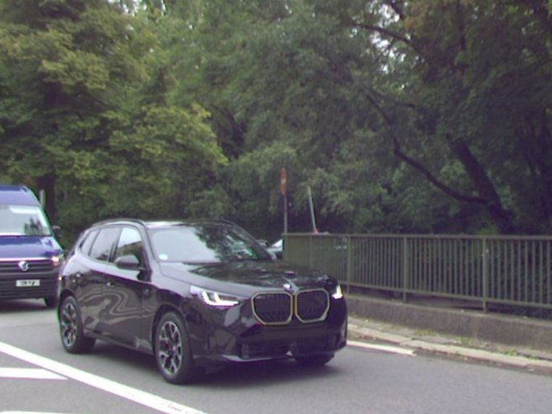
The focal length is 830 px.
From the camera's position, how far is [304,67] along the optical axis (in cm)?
1859

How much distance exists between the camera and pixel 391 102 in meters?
19.0

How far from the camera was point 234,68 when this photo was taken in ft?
53.5

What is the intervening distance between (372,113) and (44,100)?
17.5m

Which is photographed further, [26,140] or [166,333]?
[26,140]

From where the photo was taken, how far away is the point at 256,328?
8.21m

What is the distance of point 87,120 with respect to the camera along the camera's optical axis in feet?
99.6

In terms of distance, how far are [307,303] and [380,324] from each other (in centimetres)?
423

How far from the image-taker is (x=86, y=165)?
95.1 feet

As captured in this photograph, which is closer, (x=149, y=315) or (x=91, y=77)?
(x=149, y=315)

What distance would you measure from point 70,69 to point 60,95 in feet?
8.83

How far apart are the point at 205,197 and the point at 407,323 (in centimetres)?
5179

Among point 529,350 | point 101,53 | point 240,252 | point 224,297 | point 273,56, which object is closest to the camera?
point 224,297

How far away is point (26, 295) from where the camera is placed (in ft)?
54.9

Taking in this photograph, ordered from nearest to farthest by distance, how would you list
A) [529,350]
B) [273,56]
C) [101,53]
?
[529,350]
[273,56]
[101,53]

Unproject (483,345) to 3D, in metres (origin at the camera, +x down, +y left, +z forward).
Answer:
(1.70, -2.63, 10.21)

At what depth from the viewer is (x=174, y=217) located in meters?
69.2

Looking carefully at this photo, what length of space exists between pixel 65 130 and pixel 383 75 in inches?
571

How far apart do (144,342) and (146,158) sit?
20.6 meters

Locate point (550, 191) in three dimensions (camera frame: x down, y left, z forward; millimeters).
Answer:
(-397, -7232, 21164)

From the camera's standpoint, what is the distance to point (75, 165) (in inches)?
1141

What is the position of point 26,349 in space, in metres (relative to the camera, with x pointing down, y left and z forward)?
(1.84, 3.27, 11.40)

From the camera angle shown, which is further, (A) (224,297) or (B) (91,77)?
(B) (91,77)
